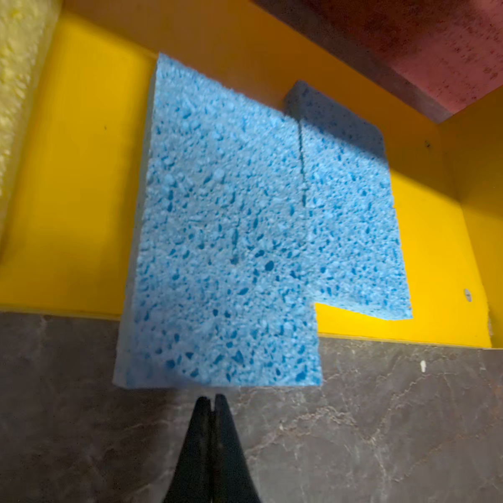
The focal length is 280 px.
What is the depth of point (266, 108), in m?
0.140
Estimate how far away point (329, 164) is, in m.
0.154
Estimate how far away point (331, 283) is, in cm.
13.0
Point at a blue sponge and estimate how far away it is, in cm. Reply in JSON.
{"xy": [358, 276], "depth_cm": 14.0}
